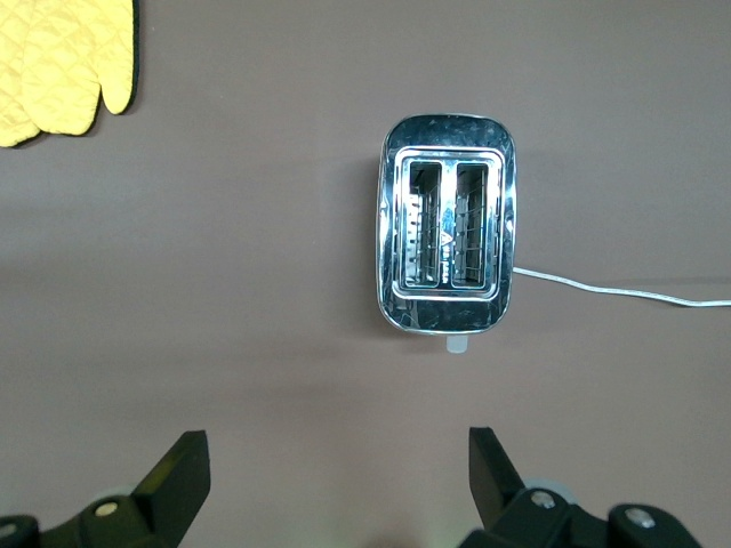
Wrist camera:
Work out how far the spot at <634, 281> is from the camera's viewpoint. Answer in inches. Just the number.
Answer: 26.7
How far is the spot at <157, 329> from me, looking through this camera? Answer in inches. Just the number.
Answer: 27.3
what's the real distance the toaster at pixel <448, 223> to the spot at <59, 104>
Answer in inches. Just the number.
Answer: 23.7
